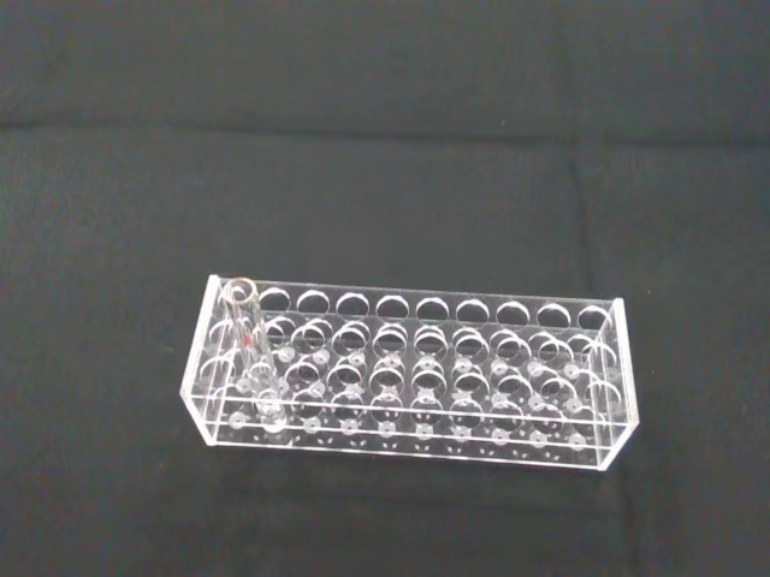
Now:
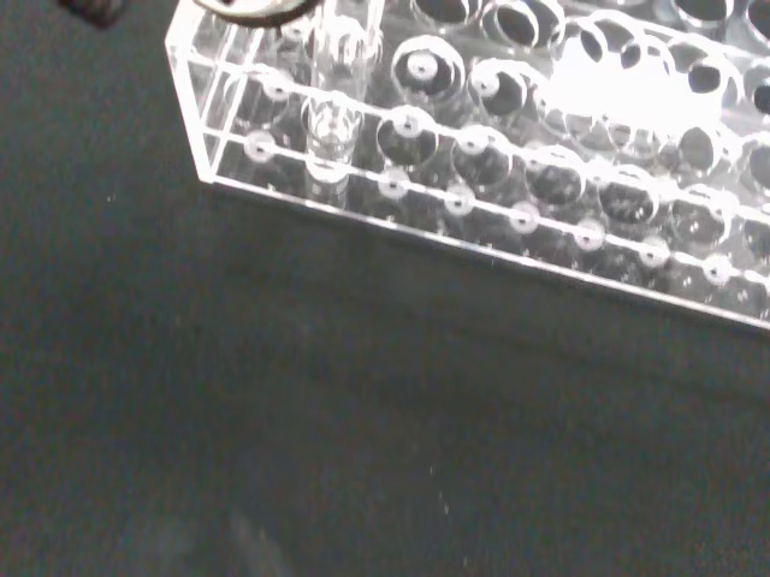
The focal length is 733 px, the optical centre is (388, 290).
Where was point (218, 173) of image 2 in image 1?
[217, 440]
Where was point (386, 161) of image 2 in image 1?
[301, 419]
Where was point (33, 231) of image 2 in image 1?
[125, 492]
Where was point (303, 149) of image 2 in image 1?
[258, 421]
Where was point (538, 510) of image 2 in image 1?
out of view
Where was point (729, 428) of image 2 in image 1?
[519, 528]
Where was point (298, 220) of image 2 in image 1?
[265, 457]
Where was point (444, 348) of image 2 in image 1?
[351, 512]
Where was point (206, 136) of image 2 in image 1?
[207, 425]
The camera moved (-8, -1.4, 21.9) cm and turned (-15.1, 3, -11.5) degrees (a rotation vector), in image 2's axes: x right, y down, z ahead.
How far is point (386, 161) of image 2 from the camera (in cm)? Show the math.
Match in image 1: (301, 419)
Lens distortion: small
Without the rotation = (301, 419) rotated by (15.1, -3, 11.5) degrees = (258, 202)
Parallax in x = 258 - 386 = -128 px
Pixels from centre = 258 - 388 = -130 px
Depth = (focal length · move right - pixels from centre · move ahead) / parallax = (733 · (-8) - (-130) · 21.9) / (-128) = (-5864 - (-2847)) / (-128) = -3017 / (-128) = 23.6 cm
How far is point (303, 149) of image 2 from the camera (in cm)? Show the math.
Match in image 1: (258, 421)
Lens distortion: small
Without the rotation = (258, 421) rotated by (15.1, -3, 11.5) degrees = (215, 195)
Parallax in x = 215 - 303 = -88 px
Pixels from centre = 215 - 388 = -173 px
Depth = (focal length · move right - pixels from centre · move ahead) / parallax = (733 · (-8) - (-173) · 21.9) / (-88) = (-5864 - (-3788.7)) / (-88) = -2075.3 / (-88) = 23.6 cm
